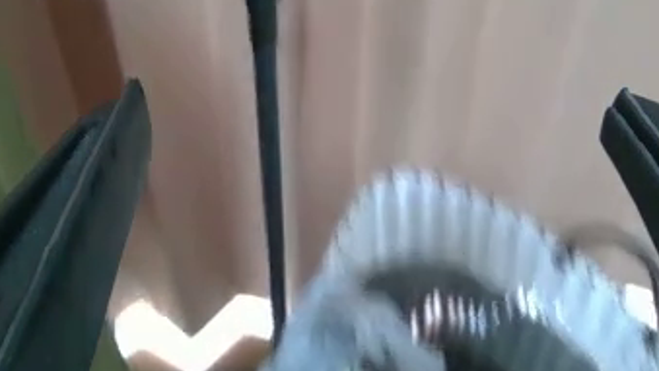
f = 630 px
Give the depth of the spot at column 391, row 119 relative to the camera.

83.4 centimetres

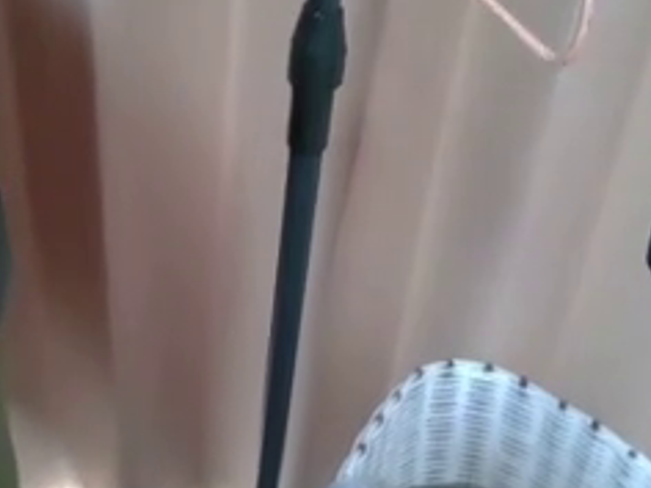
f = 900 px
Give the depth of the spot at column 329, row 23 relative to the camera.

49.0 centimetres

